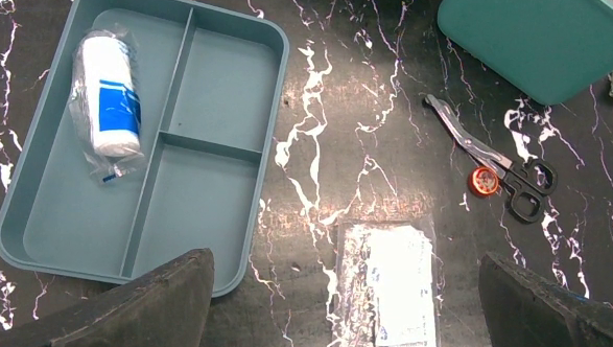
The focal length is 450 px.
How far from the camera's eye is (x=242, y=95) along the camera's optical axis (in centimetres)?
37.5

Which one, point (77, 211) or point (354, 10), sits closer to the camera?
point (77, 211)

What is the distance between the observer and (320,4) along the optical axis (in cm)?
41.3

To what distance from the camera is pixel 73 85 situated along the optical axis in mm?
335

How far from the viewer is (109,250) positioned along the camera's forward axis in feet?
1.07

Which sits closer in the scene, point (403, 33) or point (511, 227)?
point (511, 227)

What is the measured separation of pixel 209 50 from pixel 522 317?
334mm

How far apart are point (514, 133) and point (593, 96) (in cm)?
10.6

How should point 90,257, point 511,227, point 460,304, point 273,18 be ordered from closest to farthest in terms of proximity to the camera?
1. point 90,257
2. point 460,304
3. point 511,227
4. point 273,18

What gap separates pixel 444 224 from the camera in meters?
0.37

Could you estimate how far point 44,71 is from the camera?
14.18 inches

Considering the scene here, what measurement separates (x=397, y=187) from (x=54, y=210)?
0.26 m

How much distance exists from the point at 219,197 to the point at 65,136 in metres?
0.12

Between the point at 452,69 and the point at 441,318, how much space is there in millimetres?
224

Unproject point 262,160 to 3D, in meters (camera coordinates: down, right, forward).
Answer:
(-0.009, -0.031, 0.334)

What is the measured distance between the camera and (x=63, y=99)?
347mm

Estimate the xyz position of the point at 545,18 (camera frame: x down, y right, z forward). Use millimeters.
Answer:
(-120, 184, 338)

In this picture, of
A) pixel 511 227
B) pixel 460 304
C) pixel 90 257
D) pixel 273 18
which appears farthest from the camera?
pixel 273 18

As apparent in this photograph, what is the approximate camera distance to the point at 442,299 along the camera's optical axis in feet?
1.15

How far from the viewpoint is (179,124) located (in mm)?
361

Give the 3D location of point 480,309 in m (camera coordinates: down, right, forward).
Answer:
(0.112, 0.144, 0.352)

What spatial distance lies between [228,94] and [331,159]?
0.10 meters

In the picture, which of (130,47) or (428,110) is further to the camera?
(428,110)
